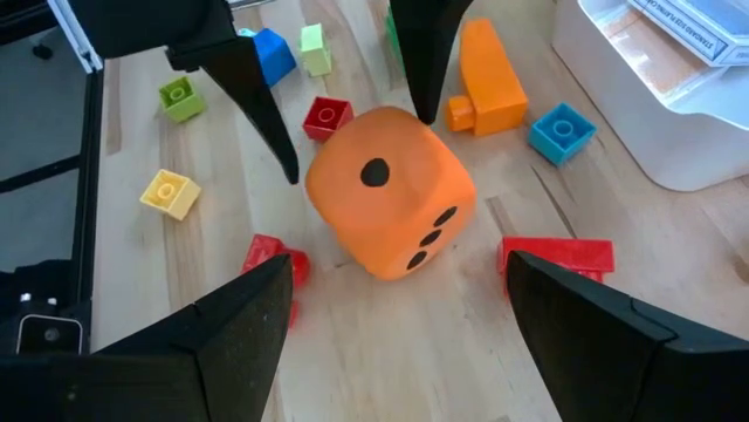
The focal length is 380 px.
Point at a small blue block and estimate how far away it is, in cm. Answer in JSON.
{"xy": [563, 130], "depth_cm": 27.9}
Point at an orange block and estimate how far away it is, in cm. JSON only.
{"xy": [493, 115], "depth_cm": 28.5}
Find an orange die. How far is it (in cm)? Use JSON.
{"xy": [391, 191], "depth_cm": 20.7}
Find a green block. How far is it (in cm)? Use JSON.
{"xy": [183, 104], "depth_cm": 35.2}
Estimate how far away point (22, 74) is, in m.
1.887
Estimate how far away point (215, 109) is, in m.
0.368
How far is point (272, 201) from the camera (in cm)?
31.5
